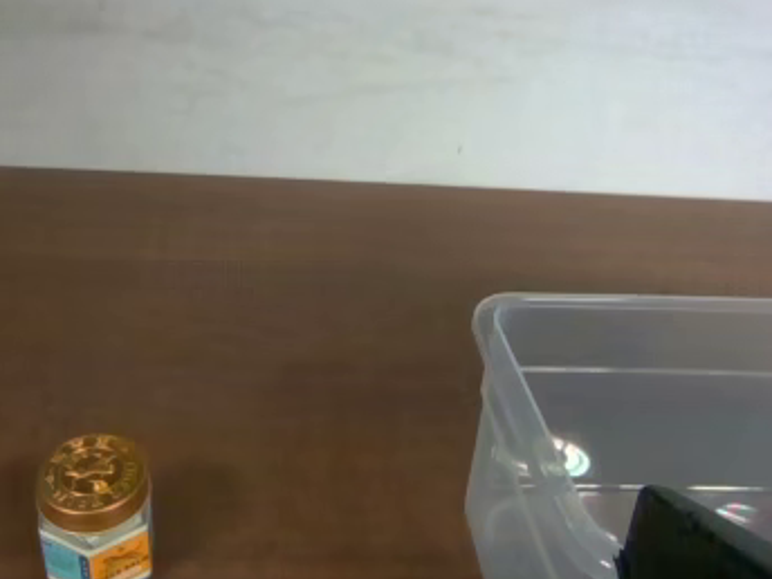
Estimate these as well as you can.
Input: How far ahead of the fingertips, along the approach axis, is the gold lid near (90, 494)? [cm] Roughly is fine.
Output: 12 cm
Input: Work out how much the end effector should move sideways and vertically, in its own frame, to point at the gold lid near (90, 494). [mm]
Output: 67 mm left and 109 mm down
